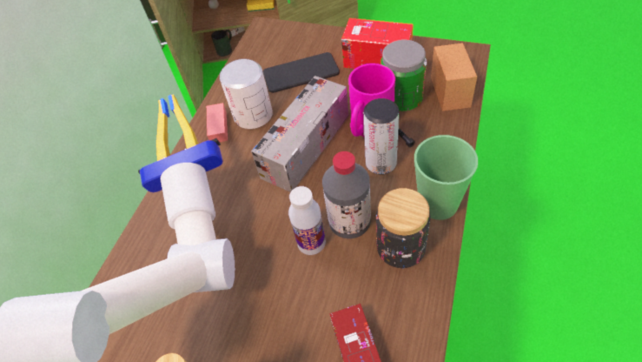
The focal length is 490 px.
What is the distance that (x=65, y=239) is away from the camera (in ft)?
3.685

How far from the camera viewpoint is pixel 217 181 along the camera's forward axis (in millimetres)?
848

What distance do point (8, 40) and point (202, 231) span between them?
571mm

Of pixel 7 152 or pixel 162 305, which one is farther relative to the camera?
pixel 7 152

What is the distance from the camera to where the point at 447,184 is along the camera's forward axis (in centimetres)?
66.0

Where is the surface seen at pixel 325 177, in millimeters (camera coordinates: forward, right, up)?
(687, 7, 6)

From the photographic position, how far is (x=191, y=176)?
2.256 feet

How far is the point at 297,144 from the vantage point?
30.72 inches

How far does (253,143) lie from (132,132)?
531 mm

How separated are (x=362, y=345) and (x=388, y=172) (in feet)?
0.994

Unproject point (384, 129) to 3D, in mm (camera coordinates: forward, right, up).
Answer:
(726, 96, 78)

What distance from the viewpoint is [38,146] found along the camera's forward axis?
1.003 meters

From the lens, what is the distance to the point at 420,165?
2.401 ft

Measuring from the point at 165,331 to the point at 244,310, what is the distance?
113 millimetres

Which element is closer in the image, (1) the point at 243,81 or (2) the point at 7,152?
(1) the point at 243,81

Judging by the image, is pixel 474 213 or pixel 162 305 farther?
pixel 474 213

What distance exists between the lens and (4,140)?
0.928 meters
